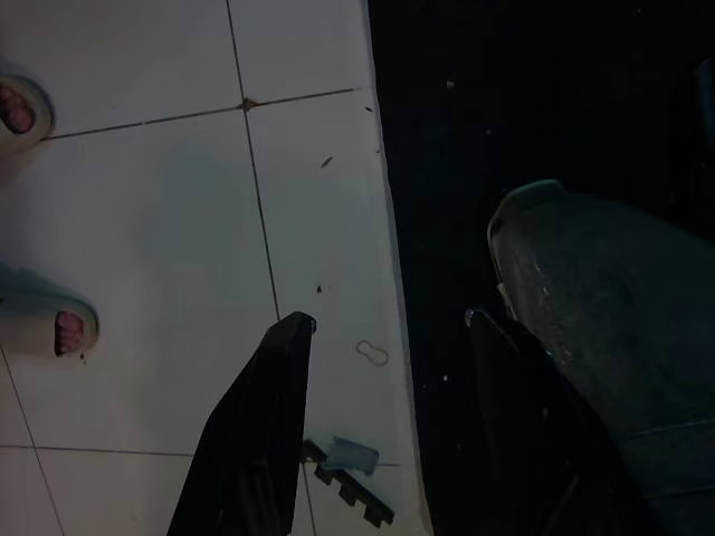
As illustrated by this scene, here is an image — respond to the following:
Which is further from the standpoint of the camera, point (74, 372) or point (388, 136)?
point (74, 372)

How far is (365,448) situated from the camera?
0.727m

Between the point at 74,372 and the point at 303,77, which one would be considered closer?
the point at 303,77

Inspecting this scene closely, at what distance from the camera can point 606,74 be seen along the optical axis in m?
0.552

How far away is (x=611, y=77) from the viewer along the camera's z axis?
552 mm

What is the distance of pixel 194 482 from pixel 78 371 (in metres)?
0.839

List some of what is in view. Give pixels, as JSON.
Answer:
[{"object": "white tile", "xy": [145, 222]}]

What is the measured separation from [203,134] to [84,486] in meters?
0.685

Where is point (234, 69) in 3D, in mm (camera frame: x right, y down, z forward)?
(-163, -246, 597)

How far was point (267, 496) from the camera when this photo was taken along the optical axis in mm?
70

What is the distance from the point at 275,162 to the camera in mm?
622

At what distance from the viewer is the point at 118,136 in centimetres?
63.8

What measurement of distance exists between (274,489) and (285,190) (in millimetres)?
579

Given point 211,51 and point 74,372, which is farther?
point 74,372

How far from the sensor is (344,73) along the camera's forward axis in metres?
0.580

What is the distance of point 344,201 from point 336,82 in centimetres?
15.2

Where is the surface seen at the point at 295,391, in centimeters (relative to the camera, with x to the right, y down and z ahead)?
(-1.2, 2.6, 8.8)

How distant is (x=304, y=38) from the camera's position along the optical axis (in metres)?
0.575
